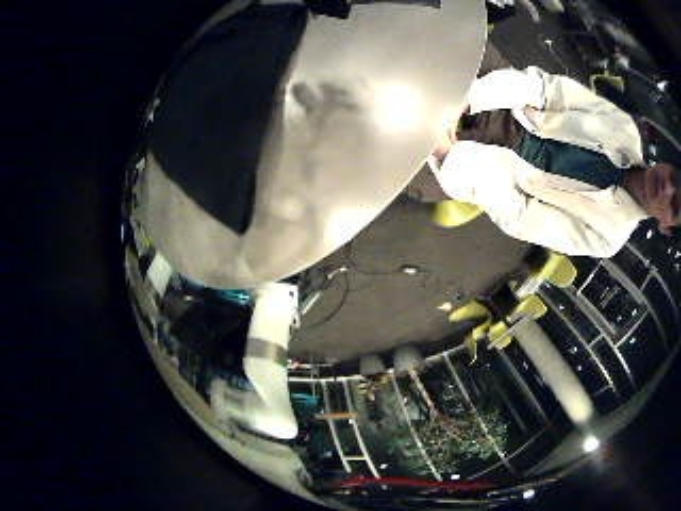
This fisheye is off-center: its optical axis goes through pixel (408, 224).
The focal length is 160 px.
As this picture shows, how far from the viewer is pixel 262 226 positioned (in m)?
0.168

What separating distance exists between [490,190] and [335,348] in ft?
8.811

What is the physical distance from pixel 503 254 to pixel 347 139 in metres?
2.176

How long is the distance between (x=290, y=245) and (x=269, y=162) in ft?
0.383

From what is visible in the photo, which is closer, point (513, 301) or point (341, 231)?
point (341, 231)

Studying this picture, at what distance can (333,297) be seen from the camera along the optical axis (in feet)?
4.294

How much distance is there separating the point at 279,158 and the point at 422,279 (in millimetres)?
1568

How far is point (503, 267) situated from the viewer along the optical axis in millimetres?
2033

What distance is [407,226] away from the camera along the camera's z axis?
1180 millimetres

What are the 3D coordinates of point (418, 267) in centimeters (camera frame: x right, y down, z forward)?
(8.8, 38.6, 143.5)

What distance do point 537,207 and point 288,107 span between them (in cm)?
52.5

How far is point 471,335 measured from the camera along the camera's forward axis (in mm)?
1837

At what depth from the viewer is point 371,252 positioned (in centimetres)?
118.9

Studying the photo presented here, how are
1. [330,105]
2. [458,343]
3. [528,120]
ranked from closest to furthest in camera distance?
[330,105] < [528,120] < [458,343]

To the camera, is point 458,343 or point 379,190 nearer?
point 379,190

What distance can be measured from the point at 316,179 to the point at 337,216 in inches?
2.14

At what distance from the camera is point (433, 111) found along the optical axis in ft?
0.571

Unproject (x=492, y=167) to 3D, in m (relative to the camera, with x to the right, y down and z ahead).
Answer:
(0.207, -0.143, 0.352)

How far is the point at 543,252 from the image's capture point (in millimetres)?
1863

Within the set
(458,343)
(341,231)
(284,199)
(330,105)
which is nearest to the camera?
(330,105)

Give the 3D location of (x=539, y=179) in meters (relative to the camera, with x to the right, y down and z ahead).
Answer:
(0.341, -0.118, 0.333)

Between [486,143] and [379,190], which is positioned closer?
[379,190]

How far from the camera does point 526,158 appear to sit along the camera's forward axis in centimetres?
37.5
